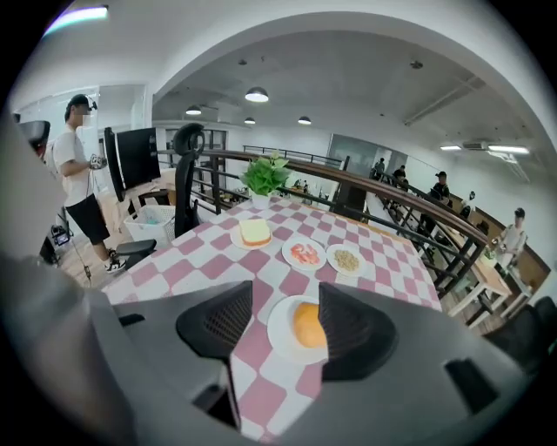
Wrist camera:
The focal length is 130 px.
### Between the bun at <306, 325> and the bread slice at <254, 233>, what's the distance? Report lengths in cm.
32.5 centimetres

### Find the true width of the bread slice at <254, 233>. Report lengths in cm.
10.8 centimetres

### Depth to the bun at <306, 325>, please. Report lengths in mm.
203 millimetres

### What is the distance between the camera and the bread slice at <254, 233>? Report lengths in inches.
17.8 inches

